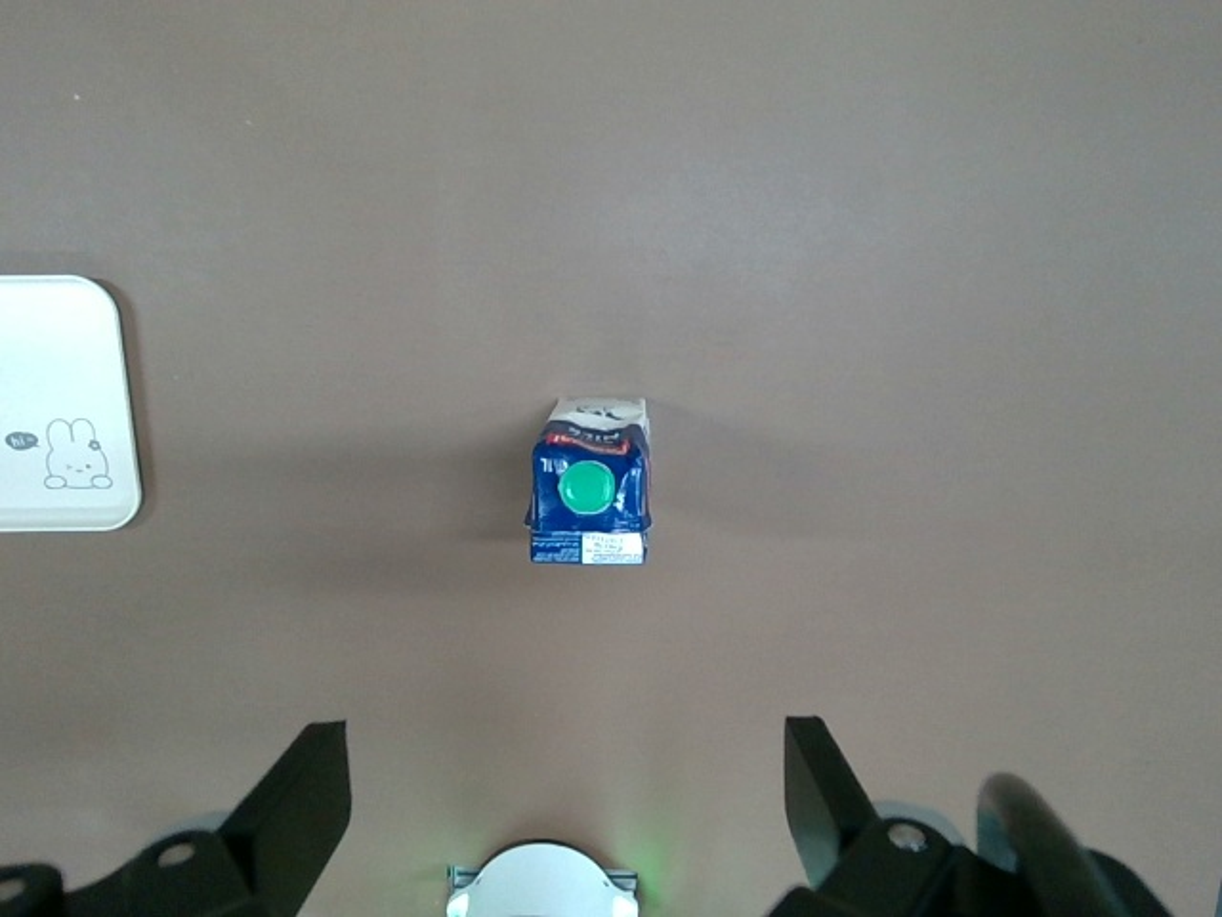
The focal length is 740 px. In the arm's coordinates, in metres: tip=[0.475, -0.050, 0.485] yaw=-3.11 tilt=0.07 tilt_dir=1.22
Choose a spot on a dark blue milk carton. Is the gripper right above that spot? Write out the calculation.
Dark blue milk carton: at (587, 516)
Going straight down, the gripper lands at: (603, 483)
Error right in the picture ≈ -0.010 m
Error up in the picture ≈ -0.020 m
Picture right, in the arm's axes = (cos(yaw), sin(yaw)) = (cos(-3.11), sin(-3.11)) = (-1.000, -0.032)
Picture up, in the arm's axes = (-sin(yaw), cos(yaw)) = (0.032, -1.000)
Move = error right × picture right + error up × picture up = -0.010 × (-1.000, -0.032) + (-0.020) × (0.032, -1.000) = (0.009, 0.020) m
Target = tip + move = (0.475, -0.050) + (0.009, 0.020) = (0.484, -0.030) m
Distance to move = √(0.009² + 0.020²) = 0.022 m
Lined up (within 0.02 m)? 0.022 ≥ 0.02, so no
